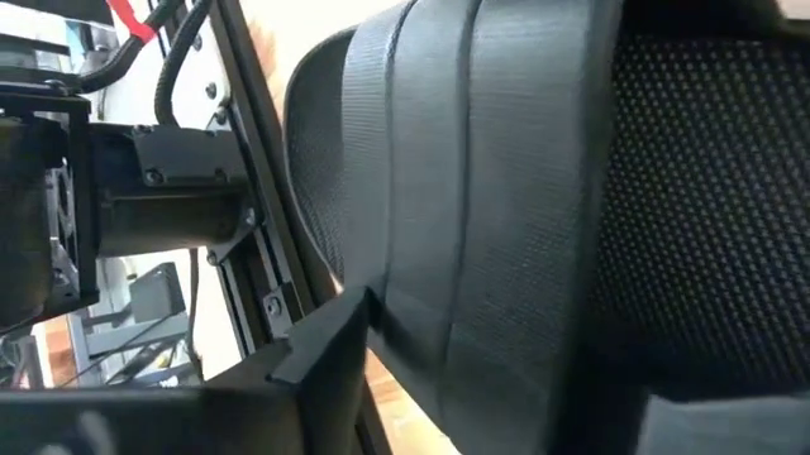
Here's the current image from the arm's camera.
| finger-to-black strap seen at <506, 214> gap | 4.5 centimeters. |
